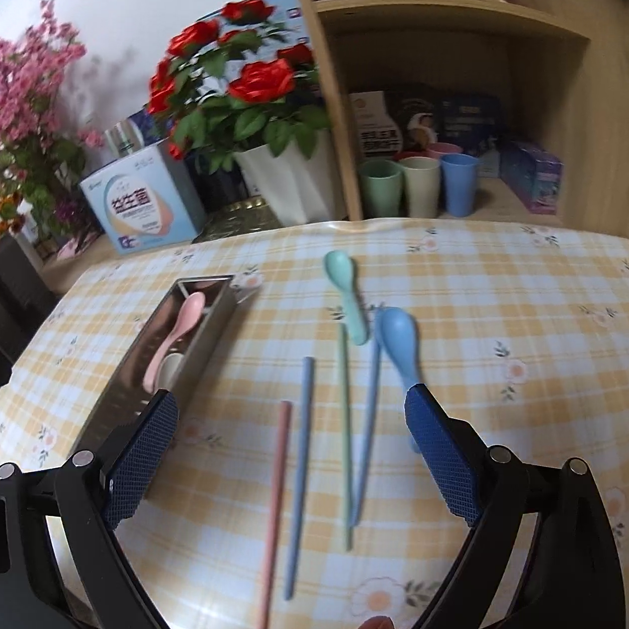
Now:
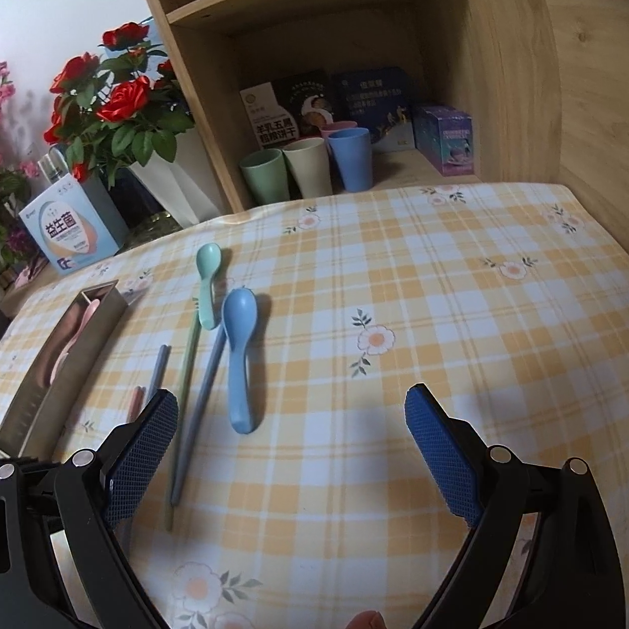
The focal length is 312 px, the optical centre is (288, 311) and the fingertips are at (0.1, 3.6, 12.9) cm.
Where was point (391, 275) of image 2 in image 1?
[517, 312]
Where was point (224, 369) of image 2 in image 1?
[390, 389]
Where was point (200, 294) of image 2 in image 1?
[341, 305]
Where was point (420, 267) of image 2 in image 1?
[537, 307]
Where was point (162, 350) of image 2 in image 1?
[306, 362]
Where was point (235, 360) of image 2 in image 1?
[405, 381]
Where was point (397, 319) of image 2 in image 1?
[529, 353]
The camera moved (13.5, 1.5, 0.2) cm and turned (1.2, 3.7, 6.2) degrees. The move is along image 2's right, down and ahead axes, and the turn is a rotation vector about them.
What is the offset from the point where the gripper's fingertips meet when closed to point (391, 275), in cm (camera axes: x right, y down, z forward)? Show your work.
Match in image 1: (517, 312)
Lens distortion: too large to triangulate
Depth by eye ≈ 29.4 cm
Right of the camera ≈ 10.2 cm
Down from the camera ≈ -3.5 cm
From the fingertips = (right, down, depth) − fingertips = (10.2, -3.5, 29.4) − (0.1, 3.6, 12.9) = (10.1, -7.1, 16.5) cm
Between the fingers? no
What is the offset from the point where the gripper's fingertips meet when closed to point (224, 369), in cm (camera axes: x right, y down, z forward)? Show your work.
Match in image 1: (390, 389)
Lens distortion: small
Without the rotation = (390, 389) rotated by (-1.2, -3.7, -6.2) degrees = (377, 384)
Shift in x = 377 − 224 = 153 px
Pixels from centre = 377 − 288 = 89 px
Depth = (focal length × move right − pixels from centre × move ahead) ÷ shift = (312 × 13.5 − 89 × 0.2) ÷ 153 = (4212 − 17.8) ÷ 153 = 4194.2 ÷ 153 = 27.4 cm
Right of the camera ≈ -5.8 cm
Down from the camera ≈ 5.3 cm
From the fingertips = (right, down, depth) − fingertips = (-5.8, 5.3, 27.4) − (0.1, 3.6, 12.9) = (-5.9, 1.7, 14.5) cm
Between the fingers? no
